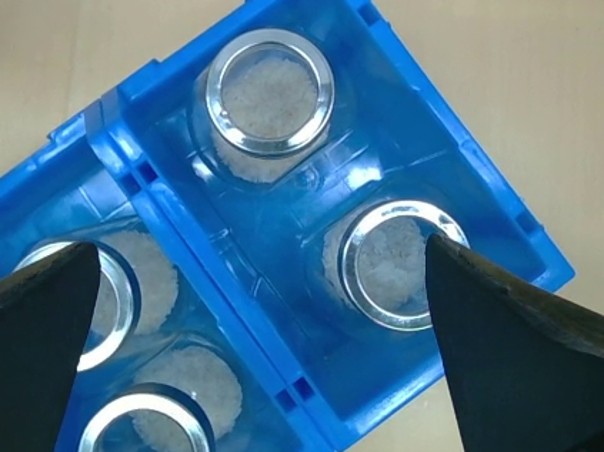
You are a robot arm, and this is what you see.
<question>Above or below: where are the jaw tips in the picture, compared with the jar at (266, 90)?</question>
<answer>Below.</answer>
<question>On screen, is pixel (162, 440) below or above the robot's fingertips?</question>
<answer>Below.</answer>
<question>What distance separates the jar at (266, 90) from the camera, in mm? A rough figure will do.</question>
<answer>Approximately 296 mm.</answer>
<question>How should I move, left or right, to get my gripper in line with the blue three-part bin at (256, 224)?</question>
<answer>Left.</answer>
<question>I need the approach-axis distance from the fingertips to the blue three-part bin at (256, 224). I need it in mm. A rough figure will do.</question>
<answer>Approximately 149 mm.</answer>
